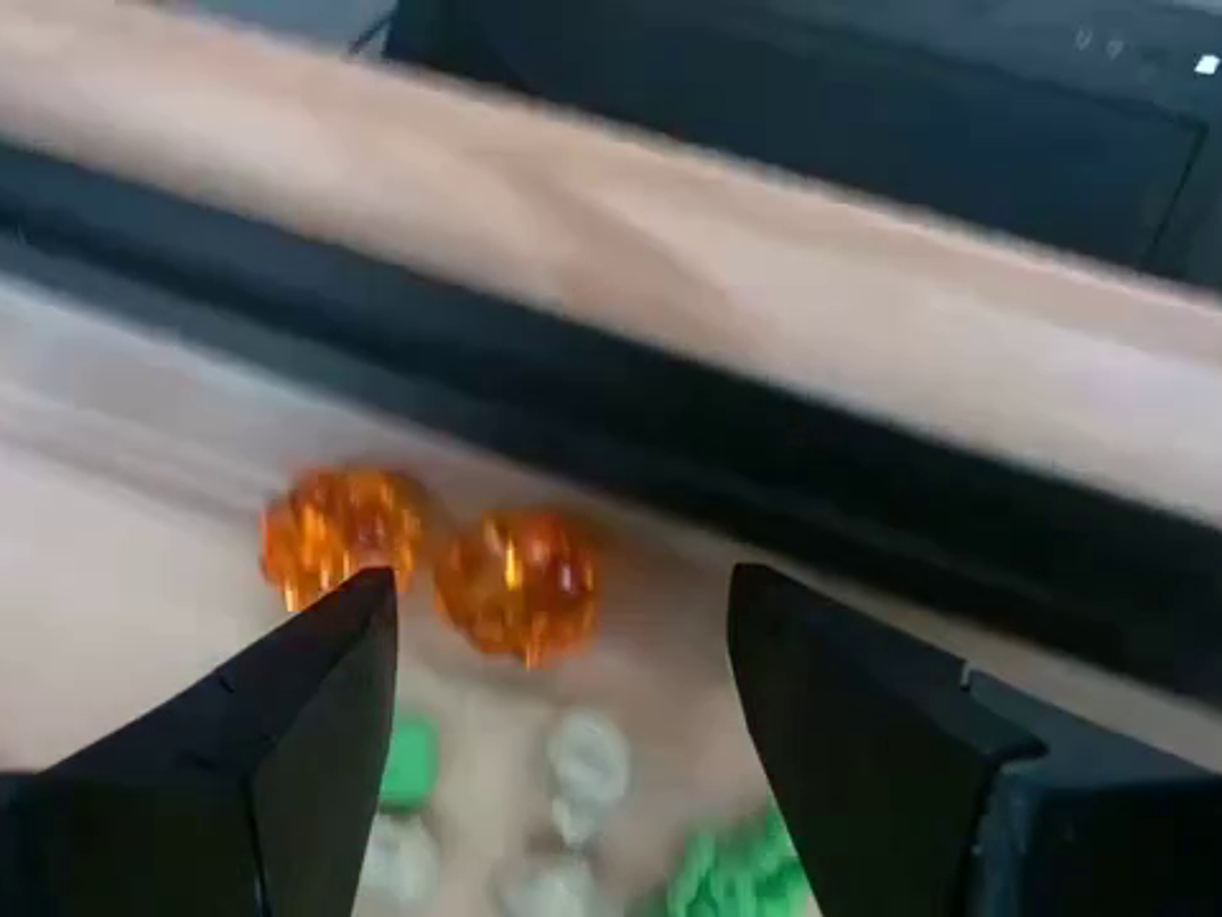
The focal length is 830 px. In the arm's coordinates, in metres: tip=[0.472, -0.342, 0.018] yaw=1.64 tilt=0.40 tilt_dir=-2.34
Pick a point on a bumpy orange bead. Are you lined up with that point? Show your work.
Bumpy orange bead: pixel (518, 569)
Where the gripper would land: (586, 585)
Gap right in the image: about -0.010 m
Gap up in the image: about 0.003 m
Image right, in the arm's axes = (cos(yaw), sin(yaw)) = (cos(1.64), sin(1.64)) = (-0.069, 0.998)
Image up, in the arm's axes = (-sin(yaw), cos(yaw)) = (-0.998, -0.069)
Move = gap right * image right + gap up * image up = -0.010 * (-0.069, 0.998) + 0.003 * (-0.998, -0.069) = (-0.002, -0.010) m
Goal = tip + move = (0.472, -0.342) + (-0.002, -0.010) = (0.470, -0.352) m
Distance to move = sqrt((-0.002)^2 + (-0.010)^2) = 0.010 m
Lined up (within 0.02 m)? 0.010 < 0.02, so yes
